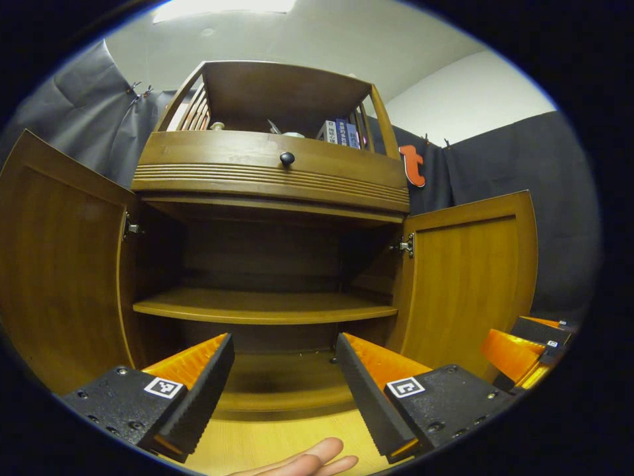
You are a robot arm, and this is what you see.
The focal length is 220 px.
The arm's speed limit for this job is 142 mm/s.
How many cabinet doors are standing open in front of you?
Two doors.
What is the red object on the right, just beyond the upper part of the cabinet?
It is a red shape that looks like a lowercase letter t.
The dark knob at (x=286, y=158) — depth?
31.9 cm.
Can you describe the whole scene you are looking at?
A brown wooden cabinet stands in front of me with its lower doors open and its shelf space looking empty. Some books and small items sit in the open section at the top, and dark cloth hangs behind the cabinet. My black and orange gripper jaws are in the foreground, with part of a person's hand at the bottom edge.
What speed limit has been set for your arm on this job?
142 mm/s
